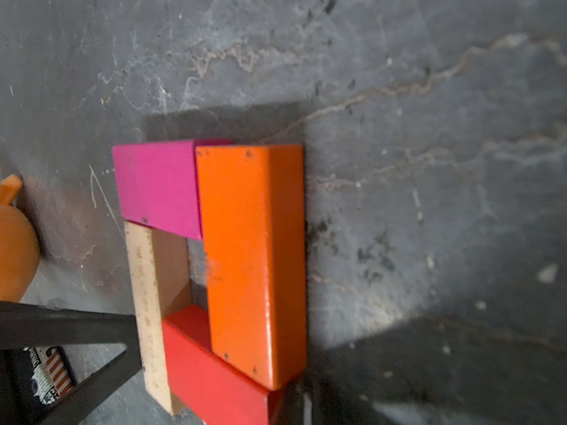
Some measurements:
<question>Compare the depth of the plain tan wooden block at 158,254 and the red block at 226,399. Which is farther?</question>
<answer>plain tan wooden block</answer>
<question>Please, the length of the orange block at 249,177? (Unit: cm)</question>
<answer>6.1</answer>
<question>Which of the orange block at 249,177 or the magenta wooden block at 154,168 is the shorter distance from the camera?</question>
<answer>orange block</answer>
<question>Please estimate how far the orange block at 249,177 lies from the red block at 226,399. (Unit: cm)</question>
<answer>6.9</answer>
